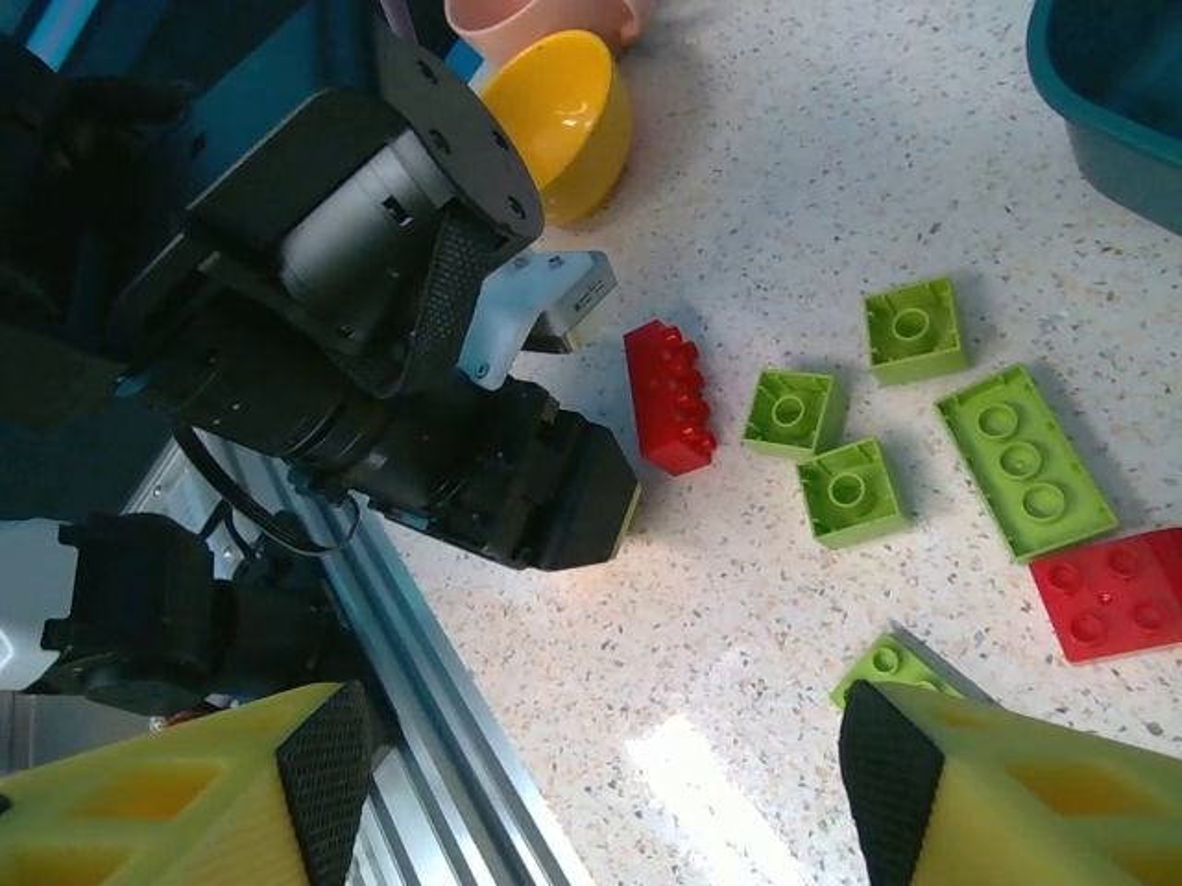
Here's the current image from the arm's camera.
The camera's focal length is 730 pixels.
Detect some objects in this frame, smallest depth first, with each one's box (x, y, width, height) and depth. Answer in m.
- red toy block: [1031, 528, 151, 135], 0.209 m
- small green toy block: [936, 365, 181, 198], 0.238 m
- teal plastic bin: [1027, 0, 155, 234], 0.259 m
- small green toy block: [798, 437, 111, 113], 0.267 m
- small green toy block: [864, 277, 106, 109], 0.276 m
- small green toy block: [742, 369, 106, 91], 0.294 m
- red toy block: [624, 321, 93, 155], 0.306 m
- yellow bowl: [482, 31, 150, 194], 0.421 m

